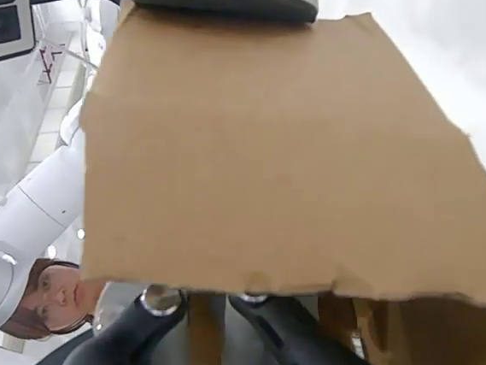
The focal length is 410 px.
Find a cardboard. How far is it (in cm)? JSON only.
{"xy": [253, 155], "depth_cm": 7.5}
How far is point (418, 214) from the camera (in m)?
0.068
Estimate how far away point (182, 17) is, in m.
0.118
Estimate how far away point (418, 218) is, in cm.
6.8
